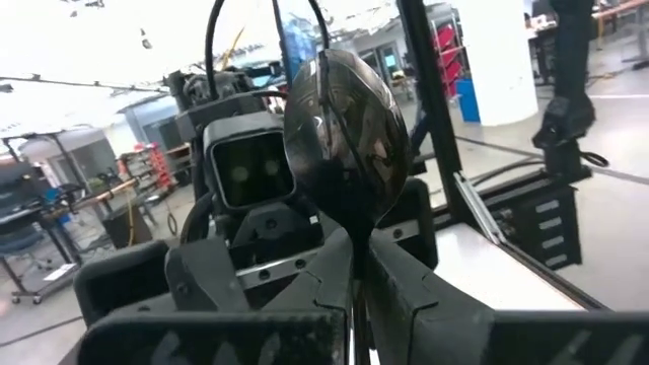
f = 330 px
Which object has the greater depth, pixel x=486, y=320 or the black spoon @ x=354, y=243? It would be the black spoon @ x=354, y=243.
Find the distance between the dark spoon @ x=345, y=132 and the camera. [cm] 9.1 centimetres from the camera.
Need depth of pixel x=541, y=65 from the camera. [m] 3.788 metres or so.
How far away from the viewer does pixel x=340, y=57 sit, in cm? Approximately 9.4 centimetres.
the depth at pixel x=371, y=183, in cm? Somewhere near 9.3 centimetres.
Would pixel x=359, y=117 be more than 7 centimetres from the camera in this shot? yes
